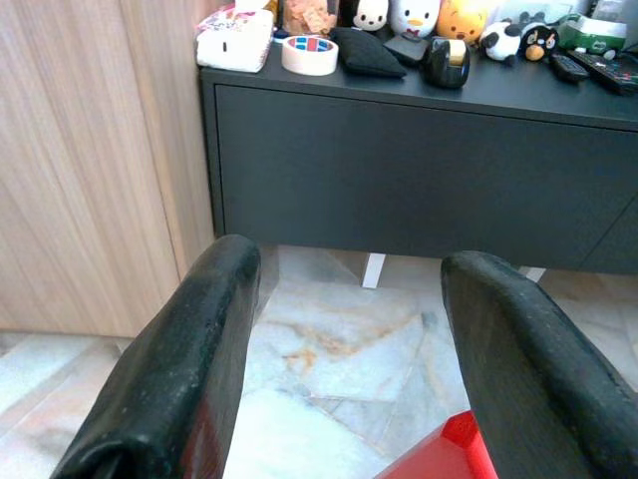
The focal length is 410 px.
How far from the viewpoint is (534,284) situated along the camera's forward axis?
0.08 metres

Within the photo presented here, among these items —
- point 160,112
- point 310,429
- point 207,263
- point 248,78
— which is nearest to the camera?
point 207,263

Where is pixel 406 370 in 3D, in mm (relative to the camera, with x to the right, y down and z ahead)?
(188, 300, 917)

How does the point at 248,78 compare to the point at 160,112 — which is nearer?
the point at 160,112

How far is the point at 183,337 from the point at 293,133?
0.65 metres

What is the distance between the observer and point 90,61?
1.448 feet

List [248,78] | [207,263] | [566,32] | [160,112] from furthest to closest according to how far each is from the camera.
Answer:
[566,32]
[248,78]
[160,112]
[207,263]

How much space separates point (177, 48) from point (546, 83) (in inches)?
25.70

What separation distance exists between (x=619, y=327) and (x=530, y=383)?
1288 millimetres

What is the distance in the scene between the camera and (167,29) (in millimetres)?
507

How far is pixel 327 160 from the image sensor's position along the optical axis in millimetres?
722

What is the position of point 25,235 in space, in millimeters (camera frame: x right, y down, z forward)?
(-459, -3, 628)

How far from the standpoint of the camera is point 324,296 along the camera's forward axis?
105.7 centimetres

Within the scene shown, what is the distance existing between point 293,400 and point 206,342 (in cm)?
84.5

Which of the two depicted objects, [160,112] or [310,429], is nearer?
[160,112]

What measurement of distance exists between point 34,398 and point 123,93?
0.66 m

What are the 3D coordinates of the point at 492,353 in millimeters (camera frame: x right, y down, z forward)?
(32, 22, 76)

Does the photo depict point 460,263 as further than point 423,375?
No

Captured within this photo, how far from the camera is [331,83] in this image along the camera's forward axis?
64.7 centimetres

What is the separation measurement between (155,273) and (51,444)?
1.241ft

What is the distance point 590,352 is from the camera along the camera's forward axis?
61 mm

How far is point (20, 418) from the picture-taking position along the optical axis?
2.490 ft

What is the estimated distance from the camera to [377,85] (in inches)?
26.04
